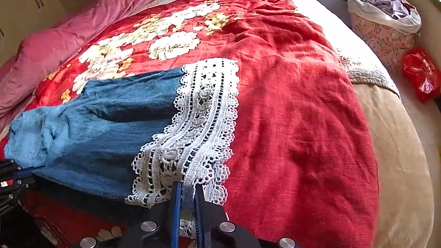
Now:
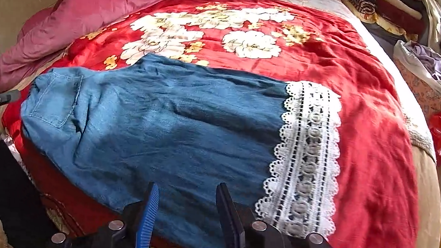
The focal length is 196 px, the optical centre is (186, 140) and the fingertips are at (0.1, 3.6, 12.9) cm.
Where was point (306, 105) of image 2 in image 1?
[199, 75]
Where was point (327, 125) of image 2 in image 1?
[221, 85]
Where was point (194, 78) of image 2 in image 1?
[118, 90]
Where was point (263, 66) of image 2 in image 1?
[179, 62]
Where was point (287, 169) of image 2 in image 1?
[179, 128]
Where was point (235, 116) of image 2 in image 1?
[140, 106]
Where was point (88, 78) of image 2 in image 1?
[48, 114]
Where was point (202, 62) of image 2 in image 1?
[129, 75]
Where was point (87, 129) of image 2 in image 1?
[52, 152]
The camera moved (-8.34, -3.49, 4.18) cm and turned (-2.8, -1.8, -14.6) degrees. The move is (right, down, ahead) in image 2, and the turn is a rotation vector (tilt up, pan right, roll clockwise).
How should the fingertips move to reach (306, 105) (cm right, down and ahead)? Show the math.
Match in image 1: (199, 75)
Lens distortion: too large to triangulate
Depth ≈ 17.4 cm
Right of the camera ≈ 12.4 cm
Down from the camera ≈ -3.6 cm
Offset = (right, down, depth) − fingertips = (12.4, -3.6, 17.4) − (0.1, 3.6, 12.9) = (12.3, -7.2, 4.5) cm
Between the fingers? no
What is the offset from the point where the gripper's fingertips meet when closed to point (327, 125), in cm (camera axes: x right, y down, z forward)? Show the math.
Match in image 1: (221, 85)
Lens distortion: too large to triangulate
Depth ≈ 16.0 cm
Right of the camera ≈ 14.2 cm
Down from the camera ≈ -1.5 cm
Offset = (right, down, depth) − fingertips = (14.2, -1.5, 16.0) − (0.1, 3.6, 12.9) = (14.1, -5.1, 3.1) cm
Between the fingers? no
